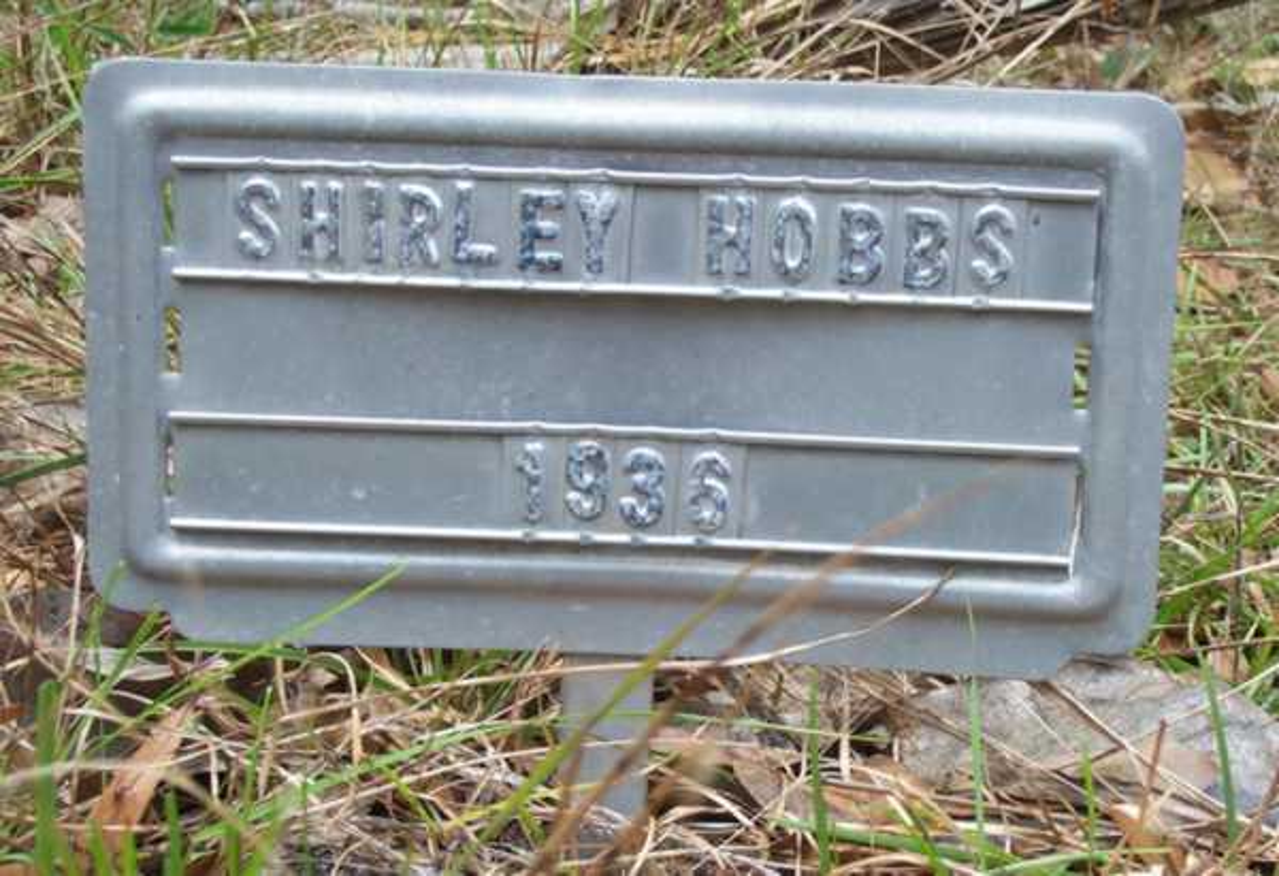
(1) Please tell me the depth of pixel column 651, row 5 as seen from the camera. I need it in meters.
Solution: 0.614 m
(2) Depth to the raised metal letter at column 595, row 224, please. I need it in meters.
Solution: 0.407 m
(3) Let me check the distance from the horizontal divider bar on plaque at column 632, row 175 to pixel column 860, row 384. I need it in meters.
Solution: 0.046 m
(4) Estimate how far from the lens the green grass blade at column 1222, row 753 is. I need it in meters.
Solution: 0.411 m
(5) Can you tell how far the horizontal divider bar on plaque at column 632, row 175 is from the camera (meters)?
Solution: 0.406 m
